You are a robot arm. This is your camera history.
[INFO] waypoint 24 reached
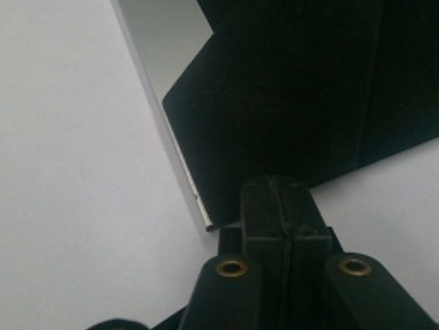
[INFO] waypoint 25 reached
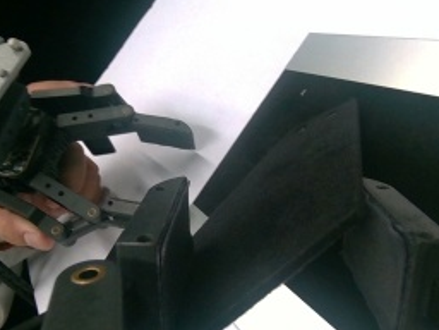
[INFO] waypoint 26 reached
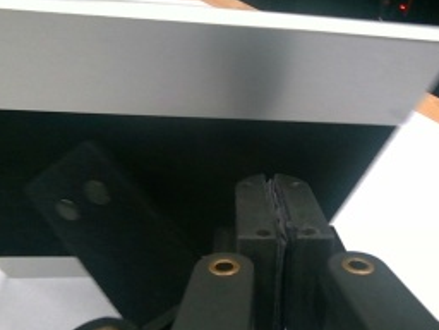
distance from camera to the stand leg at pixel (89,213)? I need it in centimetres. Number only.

10.7

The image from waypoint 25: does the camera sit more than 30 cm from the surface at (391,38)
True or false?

False.

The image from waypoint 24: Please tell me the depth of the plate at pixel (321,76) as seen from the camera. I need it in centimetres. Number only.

12.7

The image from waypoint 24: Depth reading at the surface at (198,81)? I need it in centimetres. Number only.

14.0

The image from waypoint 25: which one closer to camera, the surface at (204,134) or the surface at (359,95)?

surface at (359,95)

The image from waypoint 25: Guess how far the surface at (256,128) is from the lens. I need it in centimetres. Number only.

22.9

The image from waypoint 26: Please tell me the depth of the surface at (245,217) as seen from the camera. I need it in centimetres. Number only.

8.4

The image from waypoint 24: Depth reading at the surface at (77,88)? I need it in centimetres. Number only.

14.2

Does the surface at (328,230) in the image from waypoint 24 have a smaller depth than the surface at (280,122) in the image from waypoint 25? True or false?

True.

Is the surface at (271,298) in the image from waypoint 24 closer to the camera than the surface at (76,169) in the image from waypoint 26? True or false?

True.

